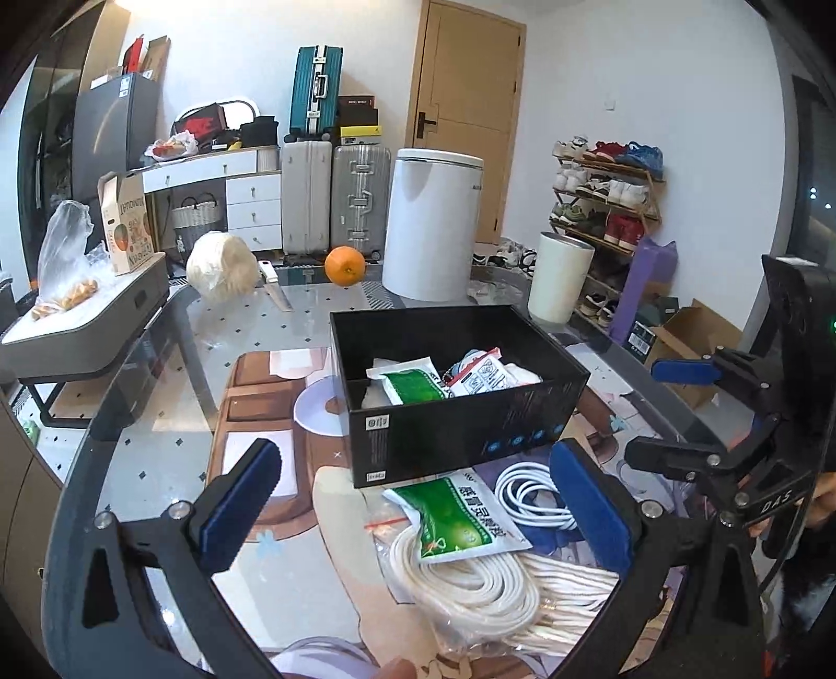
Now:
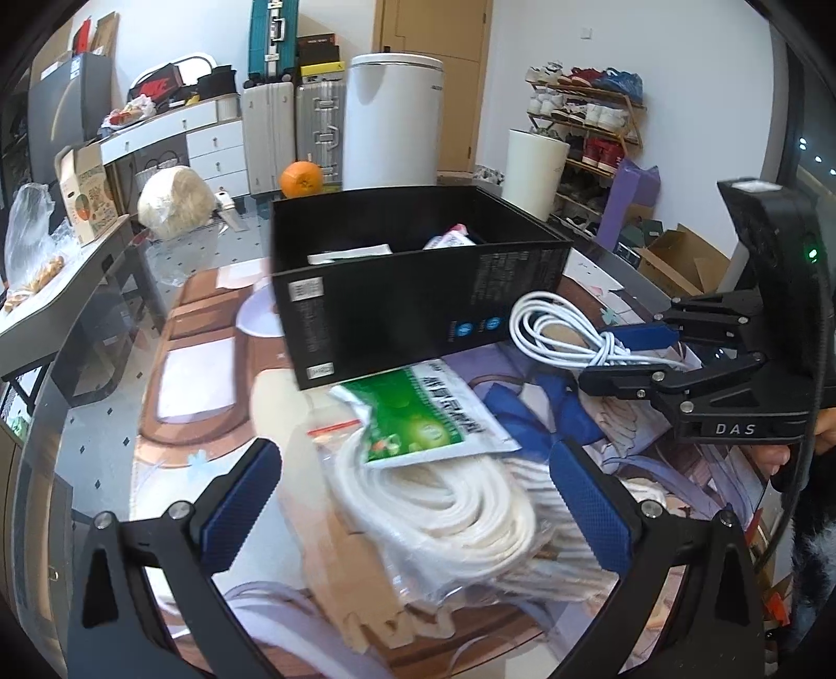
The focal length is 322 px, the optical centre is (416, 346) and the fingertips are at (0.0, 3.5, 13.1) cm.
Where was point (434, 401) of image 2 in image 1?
[469, 509]
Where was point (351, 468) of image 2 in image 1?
[403, 558]
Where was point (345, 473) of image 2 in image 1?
[397, 561]
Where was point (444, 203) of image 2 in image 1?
[482, 323]
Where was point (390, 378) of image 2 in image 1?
[434, 488]
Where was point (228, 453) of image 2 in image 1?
[293, 535]
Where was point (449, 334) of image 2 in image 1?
[481, 450]
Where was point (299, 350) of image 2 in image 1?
[363, 461]
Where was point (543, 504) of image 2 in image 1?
[545, 587]
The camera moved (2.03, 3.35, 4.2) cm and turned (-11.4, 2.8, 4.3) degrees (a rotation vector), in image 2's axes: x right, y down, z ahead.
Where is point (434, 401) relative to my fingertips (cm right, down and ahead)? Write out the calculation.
Same point in image 1: (469, 509)
Lens distortion: too large to triangulate
Depth by eye ~ 15.0 cm
Right of the camera = (x - centre x) * depth / focal length = (434 - 416) * 15.0 / 322 = 0.8 cm
Down from the camera = (y - centre y) * depth / focal length = (401 - 346) * 15.0 / 322 = 2.6 cm
From the fingertips = (right, down, depth) - fingertips = (0.8, 2.6, 15.0) - (0.0, 3.5, 13.1) = (0.8, -0.9, 1.9) cm
If I closed now, would that point be between the fingertips? no
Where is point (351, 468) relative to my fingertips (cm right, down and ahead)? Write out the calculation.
Same point in image 1: (403, 558)
Lens distortion: too large to triangulate
Depth by eye ~ 12.3 cm
Right of the camera ~ -2.7 cm
Down from the camera ~ 5.0 cm
From the fingertips = (right, down, depth) - fingertips = (-2.7, 5.0, 12.3) - (0.0, 3.5, 13.1) = (-2.7, 1.5, -0.8) cm
If I closed now, would that point be between the fingertips? maybe
